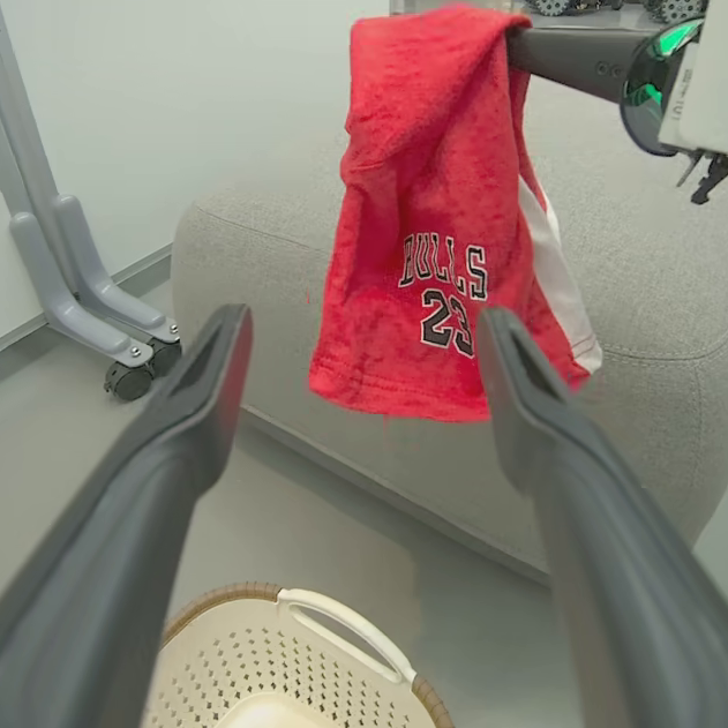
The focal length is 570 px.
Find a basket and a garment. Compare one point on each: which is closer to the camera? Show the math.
Basket: pixel (261, 668), depth ≈ 46.2 cm
Garment: pixel (445, 250), depth ≈ 26.2 cm
Comparison: 26.2 < 46.2
Closer: garment
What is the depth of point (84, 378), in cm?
83.3
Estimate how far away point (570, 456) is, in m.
0.08
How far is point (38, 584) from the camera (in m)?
0.06
